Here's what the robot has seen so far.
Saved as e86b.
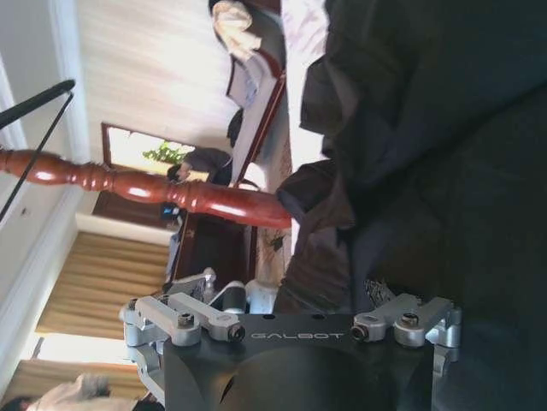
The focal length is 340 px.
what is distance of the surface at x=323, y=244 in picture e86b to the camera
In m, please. About 0.23 meters from the camera.
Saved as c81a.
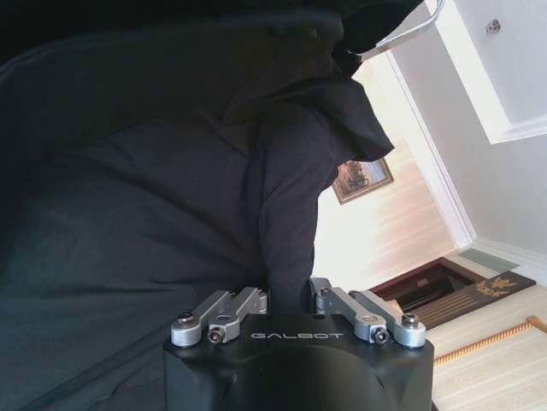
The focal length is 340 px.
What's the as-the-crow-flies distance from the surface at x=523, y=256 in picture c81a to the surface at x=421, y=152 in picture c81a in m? approx 1.35 meters
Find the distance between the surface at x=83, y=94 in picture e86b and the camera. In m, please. Around 4.13 meters.
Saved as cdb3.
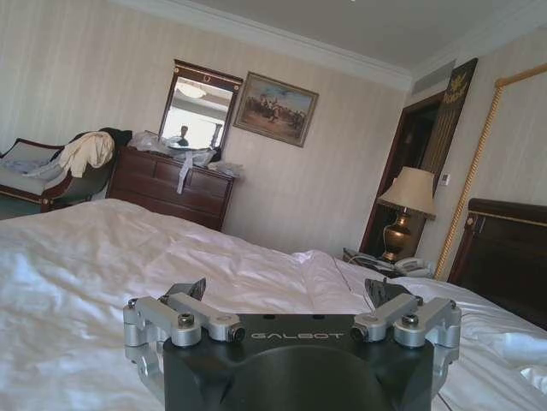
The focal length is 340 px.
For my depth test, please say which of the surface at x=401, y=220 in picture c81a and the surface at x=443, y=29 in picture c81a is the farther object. I'd go with the surface at x=401, y=220 in picture c81a.
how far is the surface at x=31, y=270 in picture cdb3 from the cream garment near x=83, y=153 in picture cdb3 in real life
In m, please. Roughly 2.47 meters.
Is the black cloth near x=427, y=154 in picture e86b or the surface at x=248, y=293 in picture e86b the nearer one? The black cloth near x=427, y=154 in picture e86b is nearer the lens.
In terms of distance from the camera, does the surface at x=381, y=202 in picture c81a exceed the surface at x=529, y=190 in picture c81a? Yes
